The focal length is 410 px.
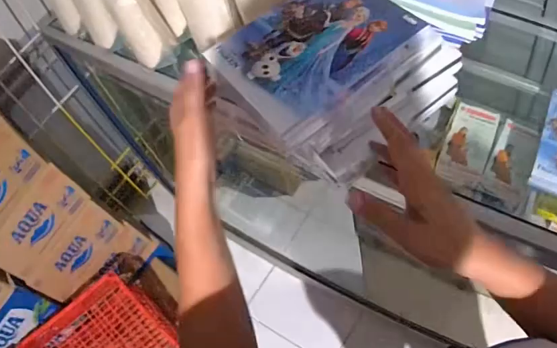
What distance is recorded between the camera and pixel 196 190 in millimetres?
435

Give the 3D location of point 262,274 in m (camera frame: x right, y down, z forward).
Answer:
(-0.064, 0.410, 1.647)

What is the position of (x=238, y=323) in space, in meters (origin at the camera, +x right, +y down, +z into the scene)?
(-0.047, 0.179, 0.468)

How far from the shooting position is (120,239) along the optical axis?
4.518ft

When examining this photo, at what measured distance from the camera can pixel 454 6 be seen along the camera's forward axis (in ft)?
1.738

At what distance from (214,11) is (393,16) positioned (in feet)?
0.903

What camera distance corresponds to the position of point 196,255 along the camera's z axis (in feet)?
1.449

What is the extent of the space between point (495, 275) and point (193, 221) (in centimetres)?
30.7

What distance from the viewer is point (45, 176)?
102.9cm

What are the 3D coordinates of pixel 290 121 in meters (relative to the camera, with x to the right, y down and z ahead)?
(0.011, -0.049, 0.384)

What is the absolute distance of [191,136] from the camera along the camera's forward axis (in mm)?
427

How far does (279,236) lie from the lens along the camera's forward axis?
5.078ft

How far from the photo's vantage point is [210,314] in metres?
0.451

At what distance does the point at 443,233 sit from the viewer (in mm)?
325
